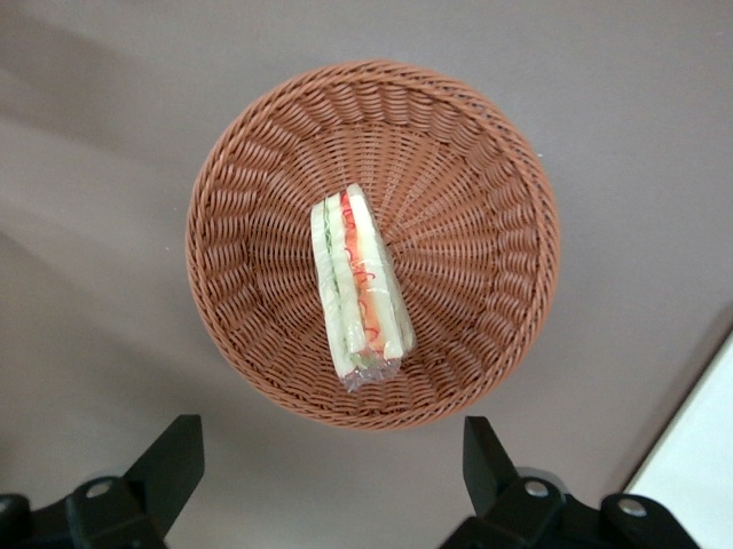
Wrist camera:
> For the part of the basket @ (230,229) to be kept by the crop, which half of the frame should be trimmed off, right or left?
right
> If the basket @ (230,229) were pushed to the right in the image, would it end up nearer the photo's centre?
yes
